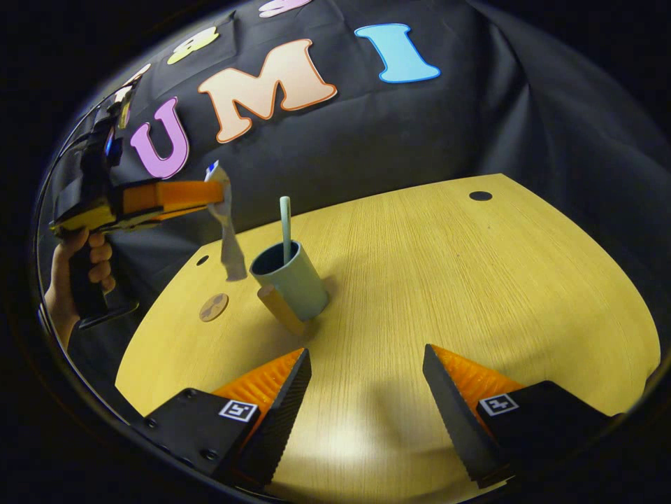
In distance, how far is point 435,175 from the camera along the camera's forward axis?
0.547 m

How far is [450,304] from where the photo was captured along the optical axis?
23.2 centimetres

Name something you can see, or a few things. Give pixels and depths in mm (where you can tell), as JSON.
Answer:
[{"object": "toothpaste tube", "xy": [228, 238]}, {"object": "desktop", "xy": [477, 293], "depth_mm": 228}, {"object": "light green toothbrush", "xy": [285, 224]}, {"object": "coaster", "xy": [214, 306], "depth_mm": 415}, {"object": "pale blue-green cup", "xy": [291, 280], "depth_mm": 264}]

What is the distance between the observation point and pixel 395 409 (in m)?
0.153

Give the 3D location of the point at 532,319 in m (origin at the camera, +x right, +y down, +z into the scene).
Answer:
(0.211, 0.083, 0.162)

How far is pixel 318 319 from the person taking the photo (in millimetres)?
294

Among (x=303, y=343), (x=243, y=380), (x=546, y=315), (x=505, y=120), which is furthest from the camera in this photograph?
(x=505, y=120)

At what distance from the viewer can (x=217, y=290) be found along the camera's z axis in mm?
475

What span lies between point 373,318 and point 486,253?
199mm

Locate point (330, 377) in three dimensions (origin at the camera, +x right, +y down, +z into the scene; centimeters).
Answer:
(-1.0, 15.4, 21.0)

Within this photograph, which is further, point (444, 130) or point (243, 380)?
point (444, 130)

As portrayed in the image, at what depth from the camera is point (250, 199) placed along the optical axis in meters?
0.657

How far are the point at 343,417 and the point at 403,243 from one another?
310 millimetres

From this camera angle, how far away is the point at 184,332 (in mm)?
377

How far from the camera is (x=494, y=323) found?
185 mm

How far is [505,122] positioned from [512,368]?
0.686 meters

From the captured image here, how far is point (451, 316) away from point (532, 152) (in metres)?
0.643

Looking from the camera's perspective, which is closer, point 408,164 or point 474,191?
point 474,191
